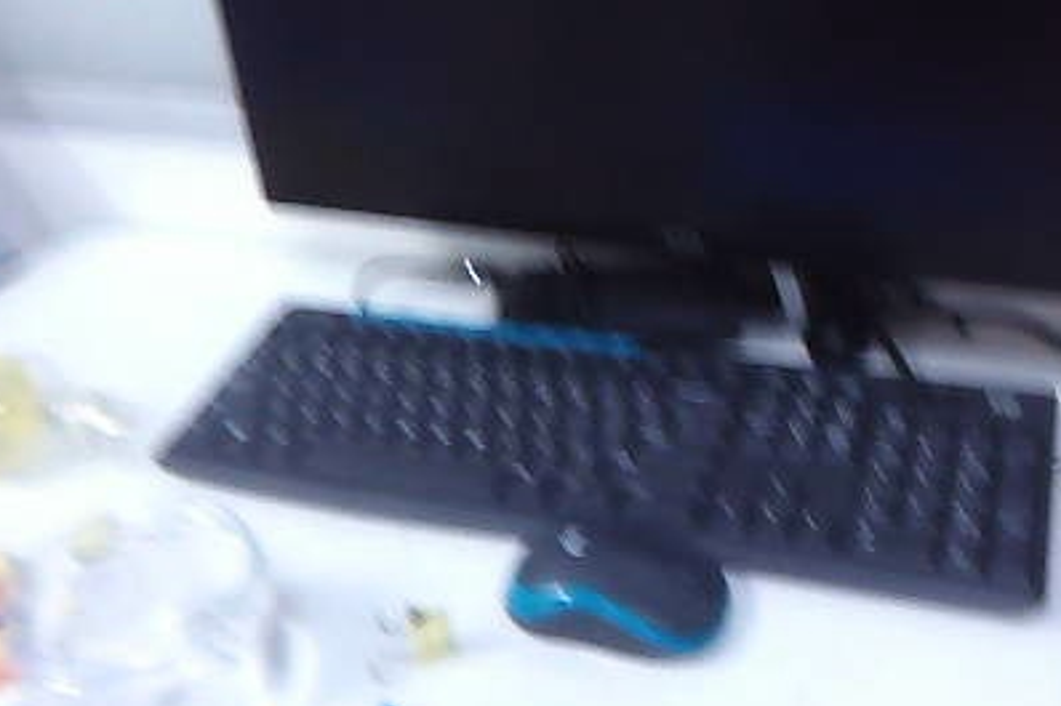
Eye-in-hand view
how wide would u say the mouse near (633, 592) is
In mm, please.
Maybe 51 millimetres.
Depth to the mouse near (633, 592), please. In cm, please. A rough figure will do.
Around 50 centimetres.
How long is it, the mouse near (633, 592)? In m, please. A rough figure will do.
It comes to about 0.09 metres.
